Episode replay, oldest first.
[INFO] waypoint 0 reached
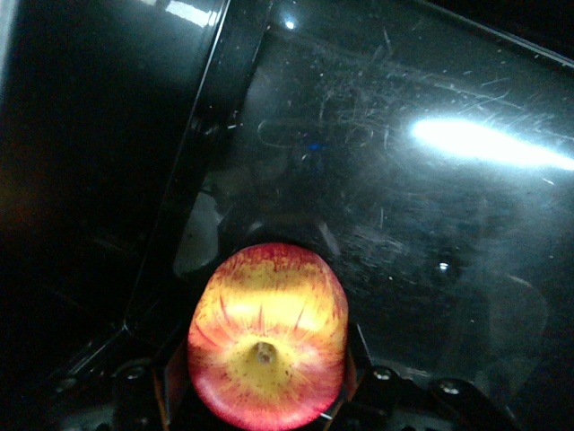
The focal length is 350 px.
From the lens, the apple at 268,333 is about 12.3 centimeters away.
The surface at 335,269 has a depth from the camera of 18.1 centimeters.
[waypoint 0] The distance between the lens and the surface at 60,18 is 8.9 centimeters.
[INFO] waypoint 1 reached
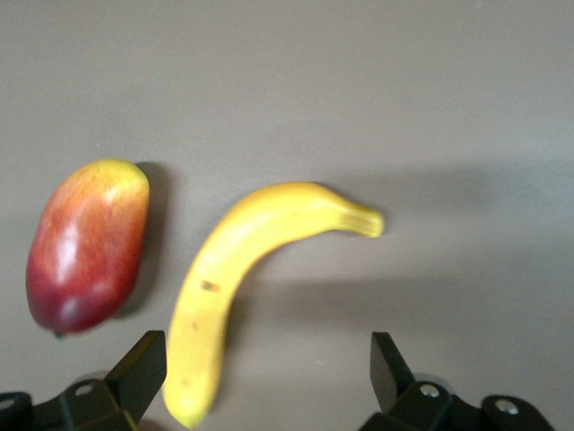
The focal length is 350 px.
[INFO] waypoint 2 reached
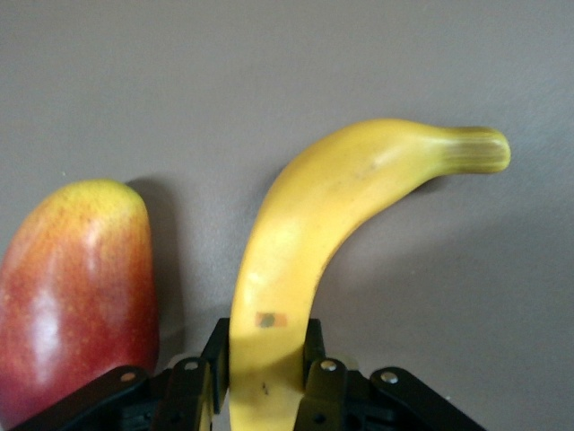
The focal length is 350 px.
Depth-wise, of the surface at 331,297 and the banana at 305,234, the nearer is the banana at 305,234.
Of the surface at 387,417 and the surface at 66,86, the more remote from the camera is the surface at 66,86.
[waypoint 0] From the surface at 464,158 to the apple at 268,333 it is 12.0 centimeters.
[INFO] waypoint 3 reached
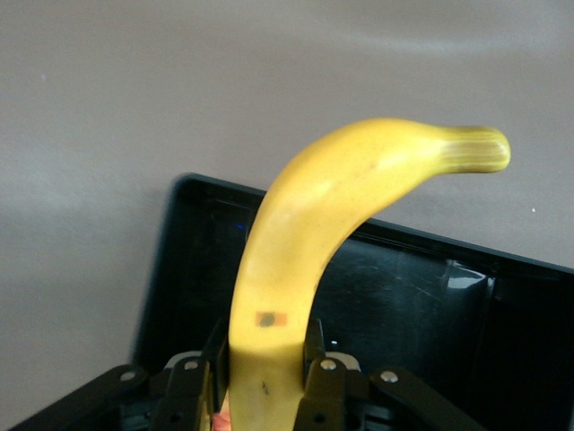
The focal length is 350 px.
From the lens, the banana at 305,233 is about 12.8 centimeters away.
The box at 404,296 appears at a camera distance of 33.9 centimeters.
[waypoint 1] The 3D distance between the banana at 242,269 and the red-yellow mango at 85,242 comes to 9.4 centimeters.
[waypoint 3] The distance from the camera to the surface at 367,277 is 33.4 centimeters.
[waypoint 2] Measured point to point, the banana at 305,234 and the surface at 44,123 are 16.2 centimeters apart.
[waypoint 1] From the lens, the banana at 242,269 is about 21.2 centimeters away.
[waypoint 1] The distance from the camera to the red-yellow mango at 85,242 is 20.5 centimeters.
